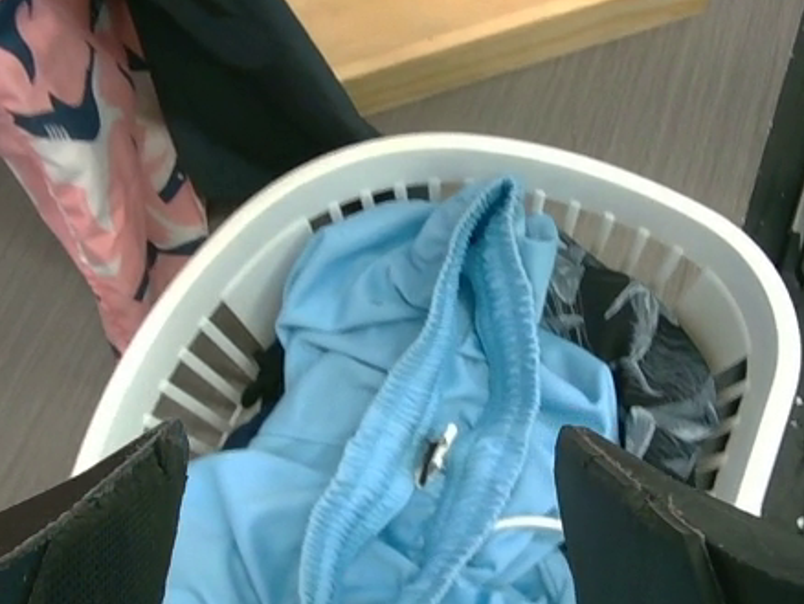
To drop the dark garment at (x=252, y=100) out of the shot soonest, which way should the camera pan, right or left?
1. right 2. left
1. right
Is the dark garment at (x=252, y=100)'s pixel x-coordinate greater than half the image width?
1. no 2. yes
1. no
